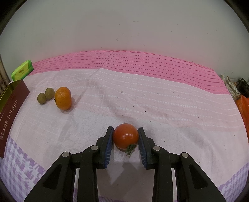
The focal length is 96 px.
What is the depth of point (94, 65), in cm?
24.7
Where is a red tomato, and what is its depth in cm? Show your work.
Pixel: (125, 136)
Opposite edges: (115, 128), (136, 146)
Size in the image = √((136 − 115)² + (146 − 128)²) = 28 px
Actual size ≈ 3.1 cm
Depth = focal length × actual size / size in the image = 96 × 3.1 / 28 = 10.6 cm
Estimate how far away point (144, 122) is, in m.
0.138
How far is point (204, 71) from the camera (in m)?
0.256
